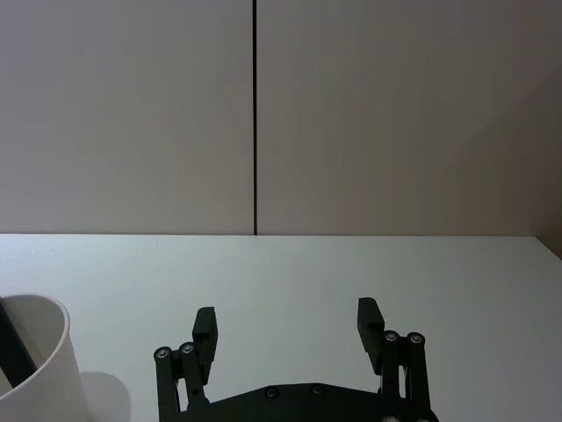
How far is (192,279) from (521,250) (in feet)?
1.532

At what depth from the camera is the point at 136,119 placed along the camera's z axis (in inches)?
16.31

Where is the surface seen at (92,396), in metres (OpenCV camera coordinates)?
(-0.170, 0.169, 0.313)

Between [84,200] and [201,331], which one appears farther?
[84,200]

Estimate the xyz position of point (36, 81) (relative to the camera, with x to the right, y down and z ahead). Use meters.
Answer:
(-0.274, -0.147, 0.388)

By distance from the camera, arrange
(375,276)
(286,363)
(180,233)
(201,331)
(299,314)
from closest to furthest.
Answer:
(201,331)
(286,363)
(299,314)
(375,276)
(180,233)

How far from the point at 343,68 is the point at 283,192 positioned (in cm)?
17.3

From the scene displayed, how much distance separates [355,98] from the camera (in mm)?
403

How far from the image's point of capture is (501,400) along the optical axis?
33.4cm

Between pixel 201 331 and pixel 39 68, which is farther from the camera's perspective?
pixel 39 68

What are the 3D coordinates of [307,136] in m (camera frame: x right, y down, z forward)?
(0.036, -0.092, 0.429)

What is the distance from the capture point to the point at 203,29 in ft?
1.187

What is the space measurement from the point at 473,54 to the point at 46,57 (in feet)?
1.535

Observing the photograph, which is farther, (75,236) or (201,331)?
(75,236)

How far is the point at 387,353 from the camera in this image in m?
0.146

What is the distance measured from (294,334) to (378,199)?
220 mm

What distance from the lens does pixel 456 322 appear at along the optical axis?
39.9 centimetres

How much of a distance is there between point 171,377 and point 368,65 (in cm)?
36.3

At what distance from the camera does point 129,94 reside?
0.398 m

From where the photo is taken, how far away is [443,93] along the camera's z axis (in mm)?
400

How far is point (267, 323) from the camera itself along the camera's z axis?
0.386 m

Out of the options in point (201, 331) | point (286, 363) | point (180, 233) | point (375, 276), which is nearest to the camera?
point (201, 331)

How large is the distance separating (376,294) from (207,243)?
0.238 meters
